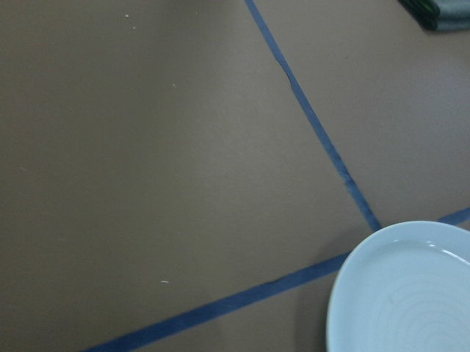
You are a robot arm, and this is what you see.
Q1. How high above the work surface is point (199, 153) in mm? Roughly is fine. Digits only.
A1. 0

